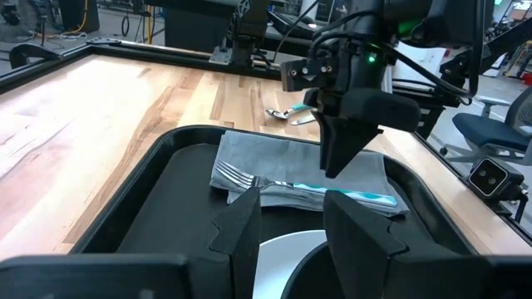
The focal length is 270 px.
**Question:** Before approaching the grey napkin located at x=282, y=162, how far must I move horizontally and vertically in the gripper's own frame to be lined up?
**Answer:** right by 0.8 centimeters, down by 8.5 centimeters

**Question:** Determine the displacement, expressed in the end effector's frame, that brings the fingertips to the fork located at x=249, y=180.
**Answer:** left by 3.3 centimeters, down by 8.7 centimeters, forward by 19.3 centimeters

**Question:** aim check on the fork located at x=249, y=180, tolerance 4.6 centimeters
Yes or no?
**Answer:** no

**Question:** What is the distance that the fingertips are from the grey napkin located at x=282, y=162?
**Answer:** roughly 25.9 centimeters

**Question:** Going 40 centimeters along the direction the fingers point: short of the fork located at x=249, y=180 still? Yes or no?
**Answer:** no

